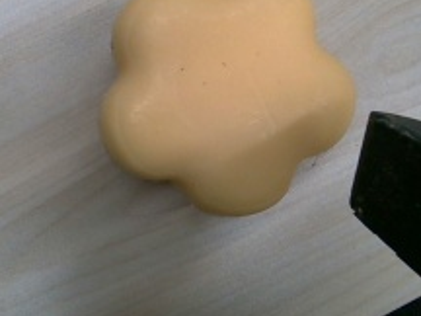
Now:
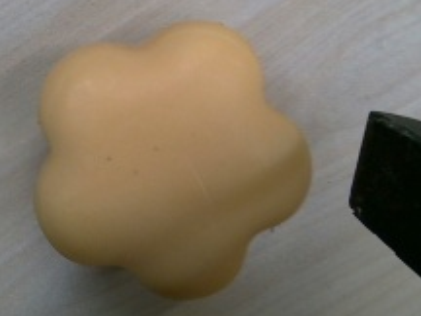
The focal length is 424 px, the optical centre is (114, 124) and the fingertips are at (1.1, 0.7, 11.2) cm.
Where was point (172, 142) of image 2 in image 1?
[235, 66]
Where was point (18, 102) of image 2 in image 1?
[79, 48]
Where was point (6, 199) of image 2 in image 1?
[59, 136]
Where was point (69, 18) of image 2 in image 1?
out of view
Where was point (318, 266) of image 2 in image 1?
[345, 224]
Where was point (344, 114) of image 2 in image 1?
[372, 83]
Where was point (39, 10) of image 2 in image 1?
out of view
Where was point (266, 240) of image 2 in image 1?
[300, 192]
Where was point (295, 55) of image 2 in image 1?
[331, 27]
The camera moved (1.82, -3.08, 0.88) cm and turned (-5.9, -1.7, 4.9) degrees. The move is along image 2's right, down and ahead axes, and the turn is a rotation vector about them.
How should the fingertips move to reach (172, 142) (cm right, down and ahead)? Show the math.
Match in image 1: (235, 66)
Lens distortion: small
With the camera's turn undone = (235, 66) rotated by (5.9, 1.7, -4.9) degrees = (244, 9)
Disparity in y = 9 - 142 = -133 px
Pixels from centre = 9 - 124 = -115 px
Depth = (focal length * move down - pixels from centre * move ahead) / disparity = (424 * (-3.08) - (-115) * 0.88) / (-133) = (-1305.92 - (-101.2)) / (-133) = -1204.72 / (-133) = 9.1 cm
Right of the camera = (x - centre x) * depth / focal length = (172 - 114) * 9.1 / 424 = 1.2 cm
Down from the camera = (y - centre y) * depth / focal length = (142 - 124) * 9.1 / 424 = 0.4 cm
From the fingertips = (right, down, depth) - fingertips = (1.2, 0.4, 9.1) - (1.1, 0.7, 11.2) = (0.1, -0.3, -2.1) cm
Between the fingers? yes
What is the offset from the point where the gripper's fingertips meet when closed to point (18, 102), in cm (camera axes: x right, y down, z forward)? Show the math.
Match in image 1: (79, 48)
Lens distortion: small
With the camera's turn undone = (79, 48) rotated by (5.9, 1.7, -4.9) degrees = (83, 5)
Disparity in y = 5 - 102 = -97 px
Pixels from centre = 5 - 124 = -119 px
Depth = (focal length * move down - pixels from centre * move ahead) / disparity = (424 * (-3.08) - (-119) * 0.88) / (-97) = (-1305.92 - (-104.72)) / (-97) = -1201.2 / (-97) = 12.4 cm
Right of the camera = (x - centre x) * depth / focal length = (18 - 114) * 12.4 / 424 = -2.8 cm
Down from the camera = (y - centre y) * depth / focal length = (102 - 124) * 12.4 / 424 = -0.6 cm
From the fingertips = (right, down, depth) - fingertips = (-2.8, -0.6, 12.4) - (1.1, 0.7, 11.2) = (-3.9, -1.3, 1.2) cm
Between the fingers? maybe
